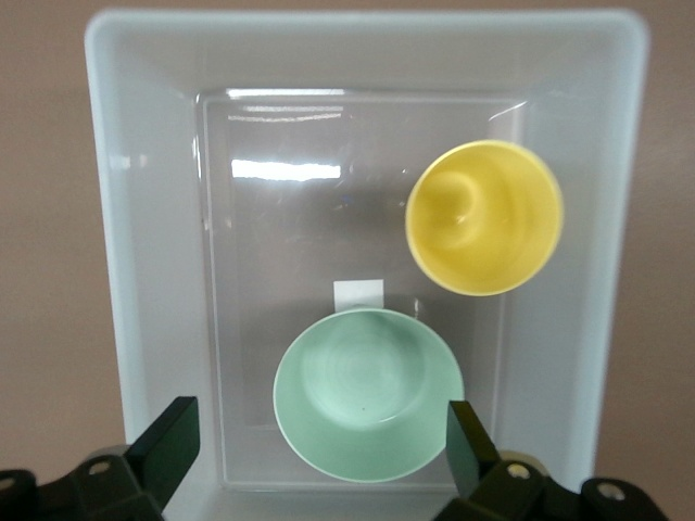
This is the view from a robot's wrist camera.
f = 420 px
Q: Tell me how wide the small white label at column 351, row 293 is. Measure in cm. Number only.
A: 1.9
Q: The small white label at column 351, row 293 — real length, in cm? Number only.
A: 3.5
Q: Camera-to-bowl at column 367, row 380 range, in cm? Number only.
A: 31.5
